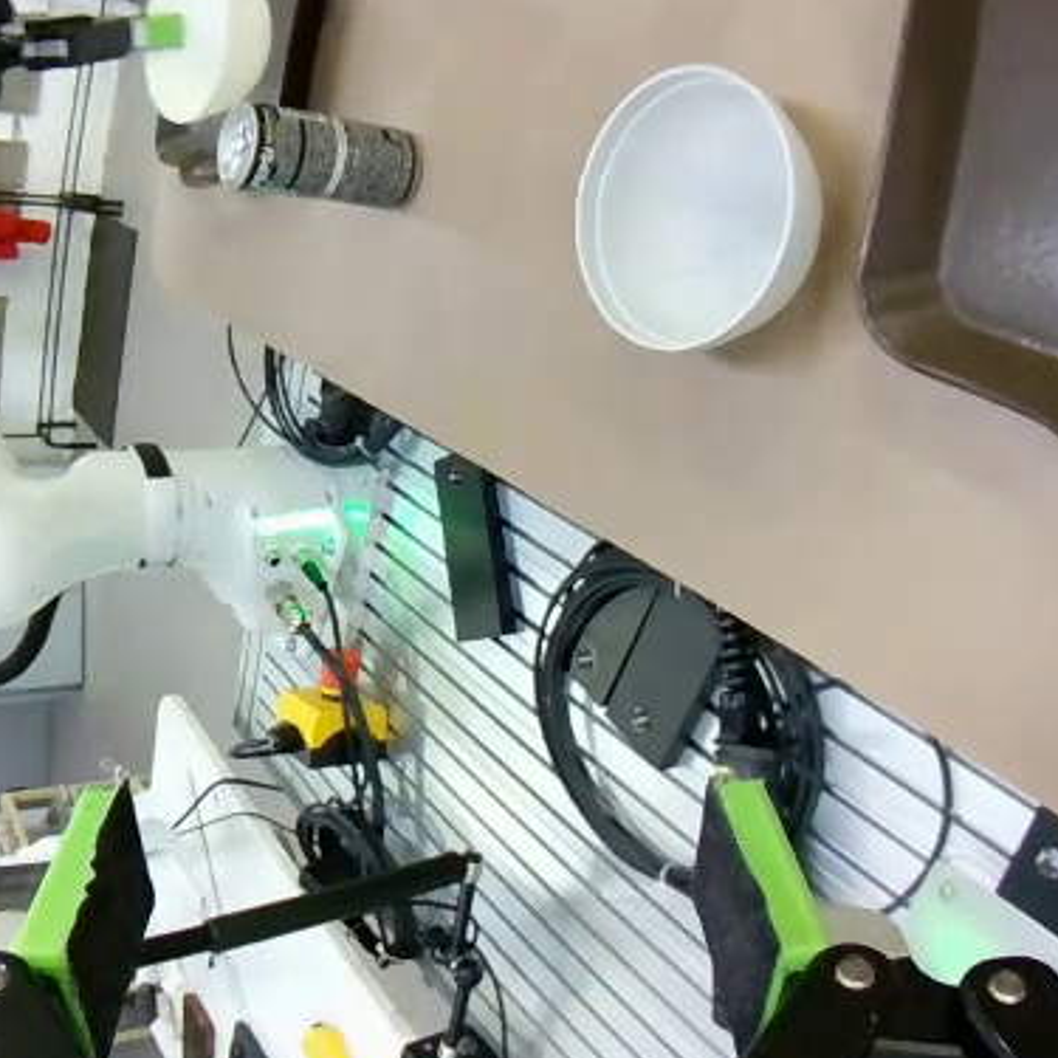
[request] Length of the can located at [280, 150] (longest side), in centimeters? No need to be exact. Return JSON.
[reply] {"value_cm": 12}
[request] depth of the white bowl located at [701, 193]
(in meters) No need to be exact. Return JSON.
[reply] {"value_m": 0.42}
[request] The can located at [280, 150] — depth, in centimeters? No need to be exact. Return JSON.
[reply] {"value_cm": 56}
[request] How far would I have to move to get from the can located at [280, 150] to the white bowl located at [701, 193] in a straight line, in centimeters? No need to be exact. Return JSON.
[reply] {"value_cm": 26}
